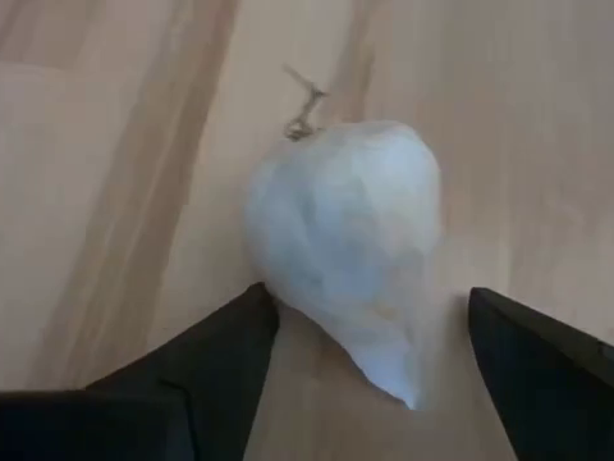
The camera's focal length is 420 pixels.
What is the distance between the camera and the spot at (551, 421), in mm?
About 70 mm.
Work out how far the spot at (413, 396) is from the camera's viewpoint. Answer in mm.
About 94 mm.
State how much farther from the camera the spot at (204, 54) is than the spot at (490, 365). Answer in mm.
About 31 mm.
